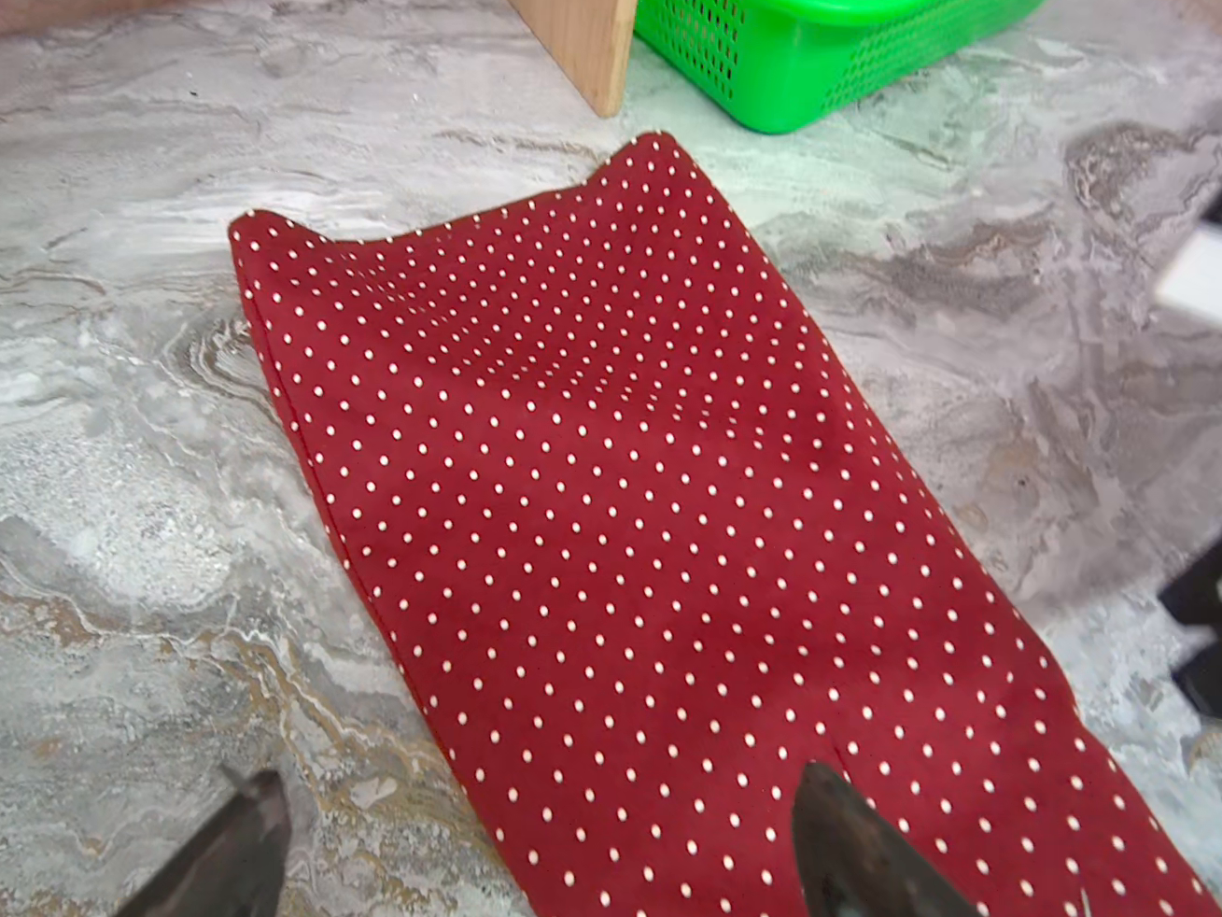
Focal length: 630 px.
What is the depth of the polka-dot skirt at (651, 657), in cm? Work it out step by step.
Physical size ≈ 23.1 cm
Edge pixels: (463, 785), (917, 477)
Size in the image = √((917 - 463)² + (785 - 477)²) = 549 px
Depth = focal length · physical size / size in the image = 630 · 23.1 / 549 = 26.5 cm
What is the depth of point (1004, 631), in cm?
25.5
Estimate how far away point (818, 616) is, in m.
0.26
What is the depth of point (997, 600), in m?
0.26
